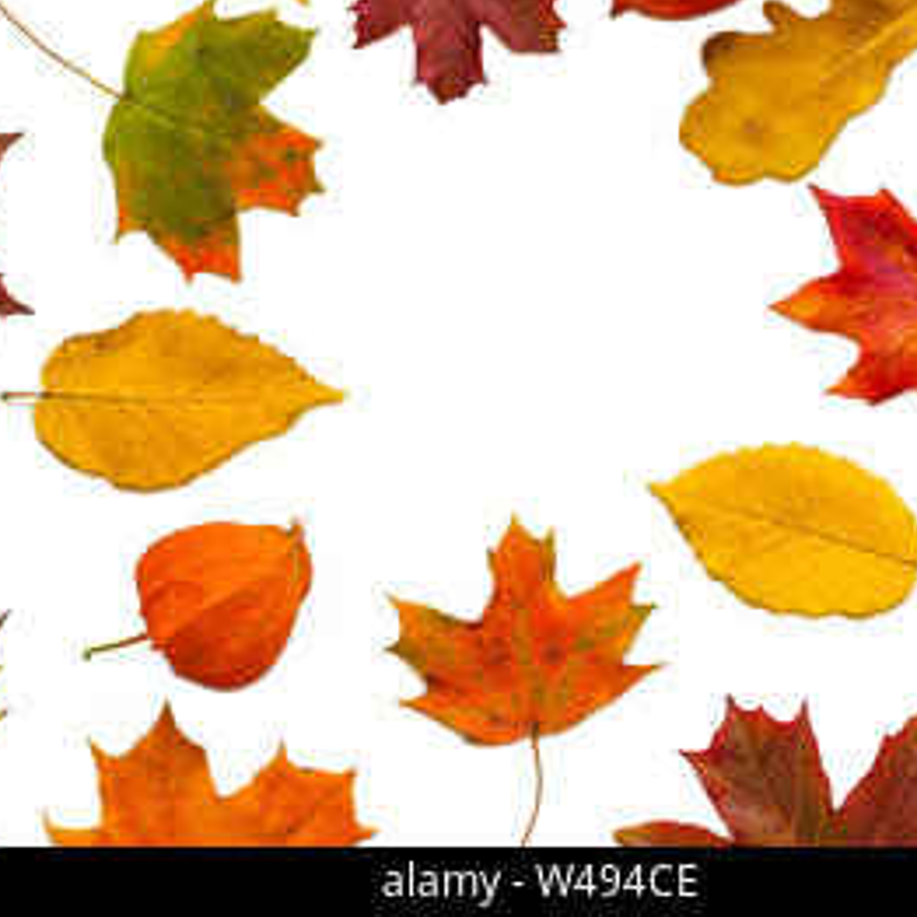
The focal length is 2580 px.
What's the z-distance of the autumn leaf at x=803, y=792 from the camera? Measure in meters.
0.675 meters
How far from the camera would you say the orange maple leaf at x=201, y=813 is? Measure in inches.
26.6 inches
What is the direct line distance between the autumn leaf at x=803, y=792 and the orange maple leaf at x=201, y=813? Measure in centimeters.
15.8 centimeters
